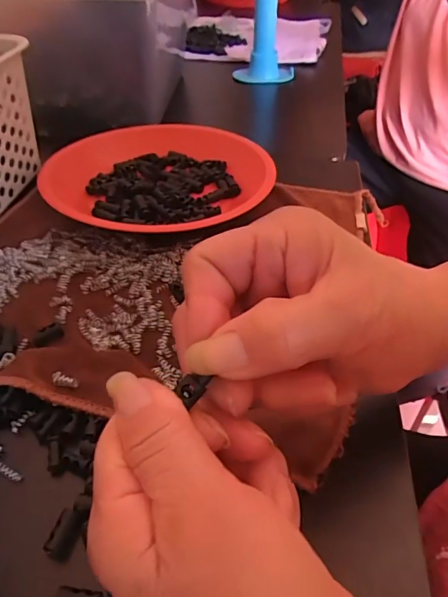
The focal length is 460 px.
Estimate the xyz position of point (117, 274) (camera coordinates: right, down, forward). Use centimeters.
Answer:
(-7.7, -1.7, 33.0)

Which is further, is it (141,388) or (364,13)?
(364,13)

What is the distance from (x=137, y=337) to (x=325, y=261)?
0.510 feet

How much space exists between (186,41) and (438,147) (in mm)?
476

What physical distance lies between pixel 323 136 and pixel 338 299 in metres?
0.771

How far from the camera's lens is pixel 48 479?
23.1 centimetres

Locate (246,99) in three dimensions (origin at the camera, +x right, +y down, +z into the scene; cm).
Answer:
(3.5, -31.1, 71.6)

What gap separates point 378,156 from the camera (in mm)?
916

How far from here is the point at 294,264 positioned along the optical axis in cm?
17.0

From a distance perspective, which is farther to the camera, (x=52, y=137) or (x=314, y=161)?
(x=314, y=161)

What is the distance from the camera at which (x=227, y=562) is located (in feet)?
0.395

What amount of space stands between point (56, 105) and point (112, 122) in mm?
61

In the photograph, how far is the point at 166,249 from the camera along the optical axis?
35.0cm

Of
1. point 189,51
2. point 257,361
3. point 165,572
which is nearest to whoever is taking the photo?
point 165,572

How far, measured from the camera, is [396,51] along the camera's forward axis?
2.567 ft

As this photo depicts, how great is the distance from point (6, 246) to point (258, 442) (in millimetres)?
281

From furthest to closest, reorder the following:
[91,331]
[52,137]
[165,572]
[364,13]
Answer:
1. [364,13]
2. [52,137]
3. [91,331]
4. [165,572]

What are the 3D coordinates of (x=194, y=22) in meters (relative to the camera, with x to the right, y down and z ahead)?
(-0.066, -0.612, 1.018)

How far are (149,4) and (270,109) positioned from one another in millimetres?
352

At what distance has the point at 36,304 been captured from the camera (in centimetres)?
31.4

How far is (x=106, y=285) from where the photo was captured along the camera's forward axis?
1.069 feet

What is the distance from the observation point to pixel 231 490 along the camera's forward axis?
133 mm

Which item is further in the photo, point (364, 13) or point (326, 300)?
point (364, 13)
